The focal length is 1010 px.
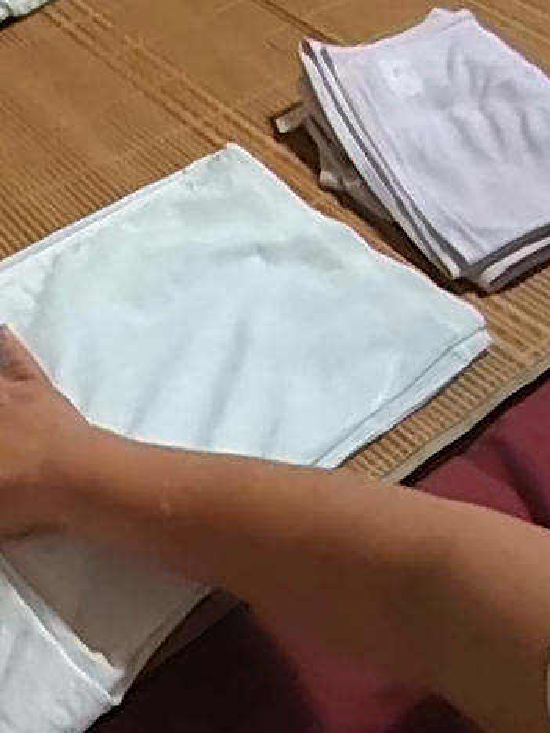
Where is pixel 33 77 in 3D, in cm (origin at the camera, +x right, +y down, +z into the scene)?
(-21.1, -25.3, 85.5)

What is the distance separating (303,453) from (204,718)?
0.512 ft

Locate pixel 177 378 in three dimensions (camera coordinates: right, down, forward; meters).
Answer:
(-0.061, 0.007, 0.627)

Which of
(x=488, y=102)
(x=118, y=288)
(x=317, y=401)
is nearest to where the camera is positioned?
(x=317, y=401)

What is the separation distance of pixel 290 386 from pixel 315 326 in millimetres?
53

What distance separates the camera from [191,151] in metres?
0.806

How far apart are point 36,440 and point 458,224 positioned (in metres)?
0.337

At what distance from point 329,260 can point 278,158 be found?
0.138 m

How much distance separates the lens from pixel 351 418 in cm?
61.5

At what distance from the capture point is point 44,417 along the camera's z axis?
55.9cm

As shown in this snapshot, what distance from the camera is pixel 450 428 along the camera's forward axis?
0.615 metres

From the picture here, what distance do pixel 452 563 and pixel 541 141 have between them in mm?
437

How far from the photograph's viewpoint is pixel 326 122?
78.1cm

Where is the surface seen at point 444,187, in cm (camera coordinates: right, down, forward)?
(12.4, -13.2, 73.1)

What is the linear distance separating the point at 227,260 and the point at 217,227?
3.5 cm

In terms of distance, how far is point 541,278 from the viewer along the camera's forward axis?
698 mm

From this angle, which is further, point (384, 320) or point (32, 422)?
point (384, 320)

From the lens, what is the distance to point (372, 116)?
77.1cm

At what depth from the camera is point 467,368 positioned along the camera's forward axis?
0.642m

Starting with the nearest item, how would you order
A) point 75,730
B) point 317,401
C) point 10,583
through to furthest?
point 75,730 → point 10,583 → point 317,401

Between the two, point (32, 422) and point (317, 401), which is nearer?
point (32, 422)

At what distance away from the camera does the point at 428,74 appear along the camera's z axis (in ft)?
2.646

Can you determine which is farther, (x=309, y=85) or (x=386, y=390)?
(x=309, y=85)
